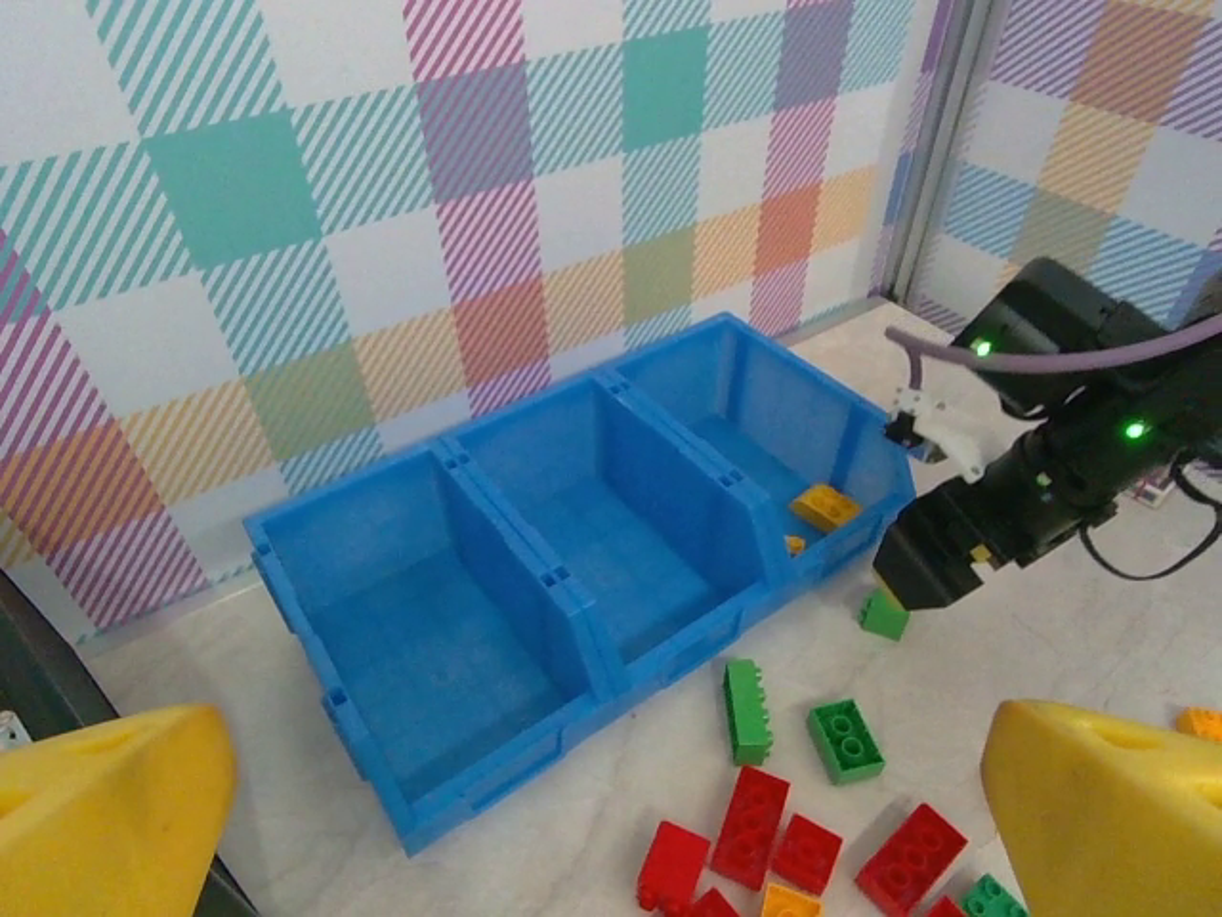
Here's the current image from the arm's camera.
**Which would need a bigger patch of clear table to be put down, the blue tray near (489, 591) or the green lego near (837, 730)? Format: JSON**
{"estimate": "the blue tray"}

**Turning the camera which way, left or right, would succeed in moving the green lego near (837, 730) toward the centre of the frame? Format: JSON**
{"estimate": "right"}

